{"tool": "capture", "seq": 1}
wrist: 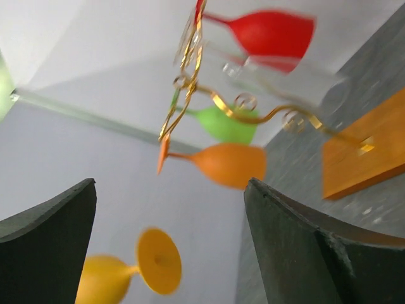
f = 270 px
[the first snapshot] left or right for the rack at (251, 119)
Right

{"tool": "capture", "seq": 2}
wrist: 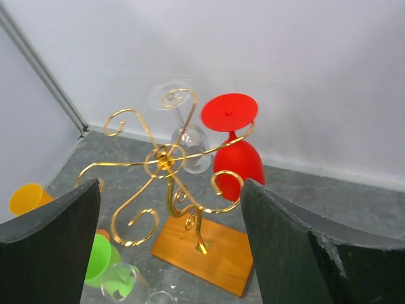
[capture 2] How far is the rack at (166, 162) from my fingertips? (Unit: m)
0.216m

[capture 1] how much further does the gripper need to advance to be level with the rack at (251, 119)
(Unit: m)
0.222m

